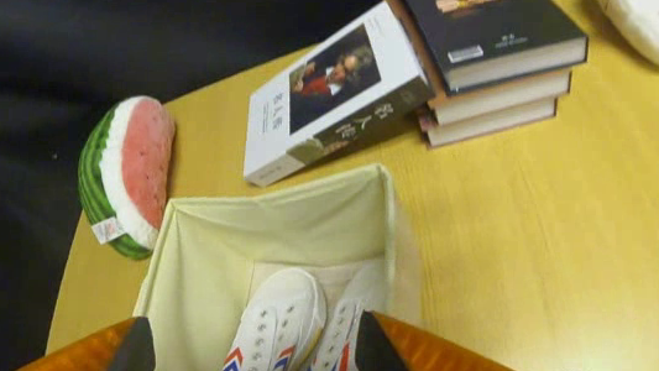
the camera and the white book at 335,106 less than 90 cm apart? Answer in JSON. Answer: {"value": true}
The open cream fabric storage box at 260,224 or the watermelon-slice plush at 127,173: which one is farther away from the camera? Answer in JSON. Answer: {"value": "watermelon-slice plush"}
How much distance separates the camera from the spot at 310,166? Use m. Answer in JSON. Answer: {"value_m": 0.536}
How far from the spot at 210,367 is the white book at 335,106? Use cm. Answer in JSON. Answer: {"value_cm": 34.9}
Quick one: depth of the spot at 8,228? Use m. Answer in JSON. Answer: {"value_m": 0.794}
